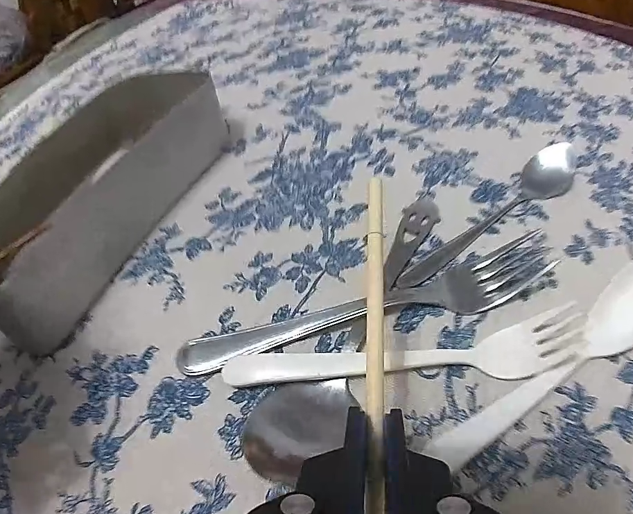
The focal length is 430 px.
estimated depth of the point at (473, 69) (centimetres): 34.1
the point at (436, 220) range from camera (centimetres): 21.8
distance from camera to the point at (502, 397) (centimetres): 15.0
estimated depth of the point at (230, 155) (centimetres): 29.1
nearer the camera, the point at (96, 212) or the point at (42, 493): point at (42, 493)
